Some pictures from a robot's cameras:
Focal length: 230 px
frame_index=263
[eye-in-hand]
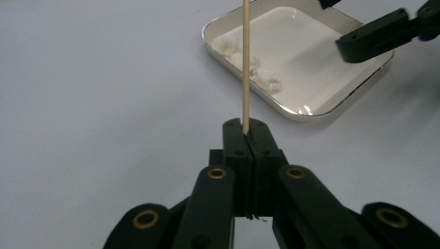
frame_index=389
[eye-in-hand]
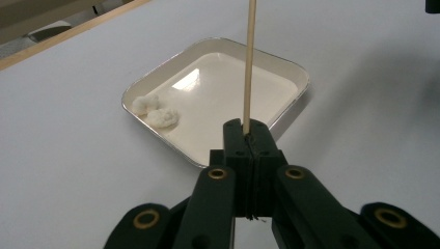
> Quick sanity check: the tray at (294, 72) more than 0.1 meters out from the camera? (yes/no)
Yes.
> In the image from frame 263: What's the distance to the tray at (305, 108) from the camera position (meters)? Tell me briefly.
0.198 meters.
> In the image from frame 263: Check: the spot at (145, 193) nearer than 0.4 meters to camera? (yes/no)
Yes.
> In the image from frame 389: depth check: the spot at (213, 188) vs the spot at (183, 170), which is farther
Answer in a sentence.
The spot at (183, 170) is more distant.
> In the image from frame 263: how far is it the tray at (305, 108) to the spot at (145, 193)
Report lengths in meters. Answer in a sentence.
I get 0.147 meters.
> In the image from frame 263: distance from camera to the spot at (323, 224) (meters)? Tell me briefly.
Maybe 0.050 meters.
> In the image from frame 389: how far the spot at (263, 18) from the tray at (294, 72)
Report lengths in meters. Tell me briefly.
Straight line: 0.156 meters.
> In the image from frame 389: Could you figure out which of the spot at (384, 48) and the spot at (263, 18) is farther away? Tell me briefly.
Probably the spot at (263, 18).
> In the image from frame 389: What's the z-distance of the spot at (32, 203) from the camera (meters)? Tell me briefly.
Depth: 0.183 meters.
